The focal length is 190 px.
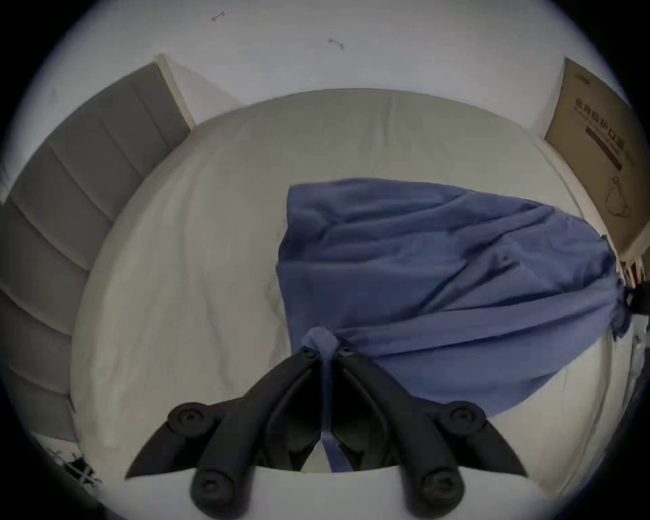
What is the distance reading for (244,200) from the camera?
0.605 ft

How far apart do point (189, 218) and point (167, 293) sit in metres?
0.092

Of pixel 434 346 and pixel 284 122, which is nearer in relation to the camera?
pixel 434 346

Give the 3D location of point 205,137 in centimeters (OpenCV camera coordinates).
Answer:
(-27.6, -28.3, 32.8)

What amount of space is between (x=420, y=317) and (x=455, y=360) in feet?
0.132

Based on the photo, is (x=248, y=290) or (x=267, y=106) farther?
(x=267, y=106)

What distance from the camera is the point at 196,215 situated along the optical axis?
0.187 m

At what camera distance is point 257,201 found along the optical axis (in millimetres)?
181

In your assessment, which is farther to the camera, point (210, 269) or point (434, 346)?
point (210, 269)

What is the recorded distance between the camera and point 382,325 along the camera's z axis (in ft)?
0.373

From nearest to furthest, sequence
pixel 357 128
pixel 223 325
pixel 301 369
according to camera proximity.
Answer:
pixel 301 369
pixel 223 325
pixel 357 128

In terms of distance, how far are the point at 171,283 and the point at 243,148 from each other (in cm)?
22.5

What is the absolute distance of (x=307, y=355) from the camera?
0.088 metres

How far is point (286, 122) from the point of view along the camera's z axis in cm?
28.0

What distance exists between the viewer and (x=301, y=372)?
75mm

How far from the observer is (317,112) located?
11.39 inches

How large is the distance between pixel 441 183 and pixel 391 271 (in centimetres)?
12.4

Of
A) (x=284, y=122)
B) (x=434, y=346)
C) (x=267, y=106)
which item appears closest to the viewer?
(x=434, y=346)

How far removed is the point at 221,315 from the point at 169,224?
15.8 centimetres

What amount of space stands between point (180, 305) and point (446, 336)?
207mm

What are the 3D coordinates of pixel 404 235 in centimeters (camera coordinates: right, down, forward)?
(6.1, -2.0, 14.0)

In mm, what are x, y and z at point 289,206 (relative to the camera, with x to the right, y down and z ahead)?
(-32, -49, 166)

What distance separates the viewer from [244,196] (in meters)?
0.188
